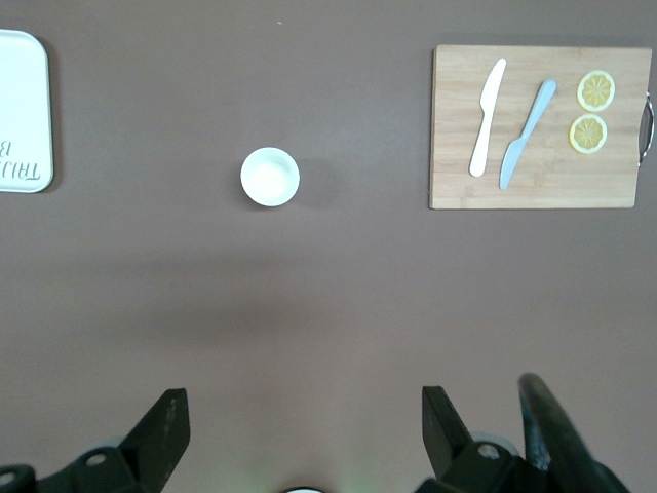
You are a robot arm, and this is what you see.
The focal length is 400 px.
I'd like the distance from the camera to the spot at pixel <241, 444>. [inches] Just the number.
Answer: 26.0
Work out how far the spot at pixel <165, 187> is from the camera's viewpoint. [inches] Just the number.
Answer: 23.4
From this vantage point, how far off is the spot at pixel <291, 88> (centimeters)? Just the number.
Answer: 58.5
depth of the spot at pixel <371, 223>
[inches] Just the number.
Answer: 24.4
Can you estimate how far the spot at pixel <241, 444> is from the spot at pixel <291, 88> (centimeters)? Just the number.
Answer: 57.6
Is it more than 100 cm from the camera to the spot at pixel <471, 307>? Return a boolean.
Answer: False
